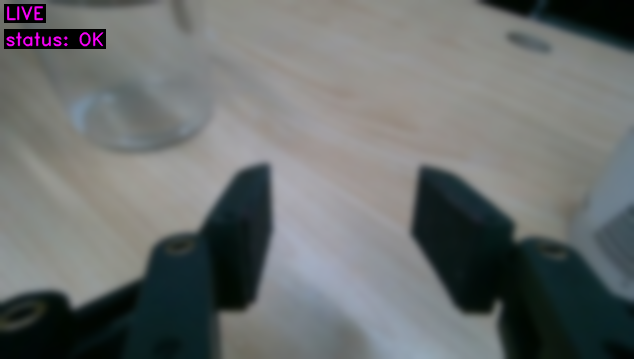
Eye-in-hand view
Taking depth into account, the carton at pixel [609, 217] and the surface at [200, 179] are 0.193 m apart.
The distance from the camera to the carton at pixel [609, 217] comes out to 0.145 m.
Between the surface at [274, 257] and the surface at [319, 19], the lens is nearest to the surface at [274, 257].
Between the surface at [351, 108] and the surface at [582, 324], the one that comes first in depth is the surface at [582, 324].
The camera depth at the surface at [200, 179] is 0.166 m.
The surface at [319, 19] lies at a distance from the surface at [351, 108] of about 0.155 m.
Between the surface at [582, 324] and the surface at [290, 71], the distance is 0.236 m.
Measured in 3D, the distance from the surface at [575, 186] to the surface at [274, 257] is 0.189 m.
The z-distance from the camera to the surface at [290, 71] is 0.252 m.
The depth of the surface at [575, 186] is 0.199 m.
